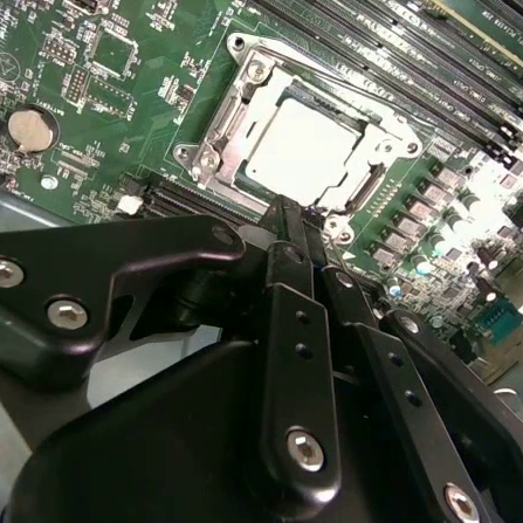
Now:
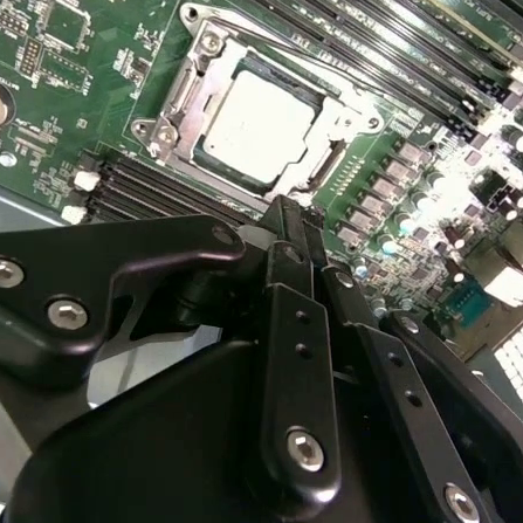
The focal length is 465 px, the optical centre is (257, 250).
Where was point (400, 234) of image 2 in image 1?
[434, 254]
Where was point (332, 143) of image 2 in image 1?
[372, 167]
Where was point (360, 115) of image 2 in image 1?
[401, 140]
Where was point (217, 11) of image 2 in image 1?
[264, 40]
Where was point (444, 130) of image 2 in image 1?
[480, 155]
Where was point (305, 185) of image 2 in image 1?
[343, 208]
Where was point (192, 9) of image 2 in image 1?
[239, 39]
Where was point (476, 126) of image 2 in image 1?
[515, 153]
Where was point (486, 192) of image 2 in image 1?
[519, 214]
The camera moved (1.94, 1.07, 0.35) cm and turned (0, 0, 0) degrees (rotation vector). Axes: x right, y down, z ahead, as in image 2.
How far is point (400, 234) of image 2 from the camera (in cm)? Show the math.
In image 1: (434, 254)
Lens distortion: small
Without the rotation = (434, 254) rotated by (0, 0, 0) degrees = (434, 254)
Parallax in x = 434 − 400 = 34 px
Pixels from centre = 434 − 257 = 177 px
Depth = (focal length × move right − pixels from centre × move ahead) / parallax = (465 × 1.94 − 177 × 0.35) / 34 = (902.1 − 61.95) / 34 = 840.15 / 34 = 24.7 cm
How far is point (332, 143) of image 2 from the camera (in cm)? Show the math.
In image 1: (372, 167)
Lens distortion: small
Without the rotation = (372, 167) rotated by (0, 0, 0) degrees = (372, 167)
Parallax in x = 372 − 332 = 40 px
Pixels from centre = 372 − 257 = 115 px
Depth = (focal length × move right − pixels from centre × move ahead) / parallax = (465 × 1.94 − 115 × 0.35) / 40 = (902.1 − 40.25) / 40 = 861.85 / 40 = 21.5 cm
